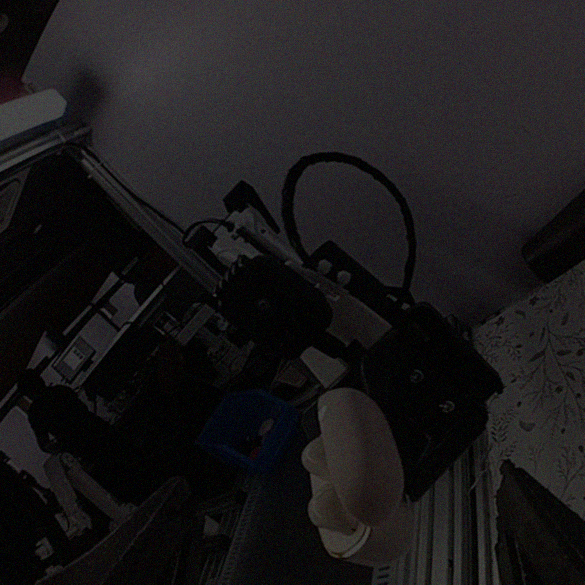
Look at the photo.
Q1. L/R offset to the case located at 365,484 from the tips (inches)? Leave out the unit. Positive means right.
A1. 0.2

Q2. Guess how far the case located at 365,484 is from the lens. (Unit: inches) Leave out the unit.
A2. 4.3

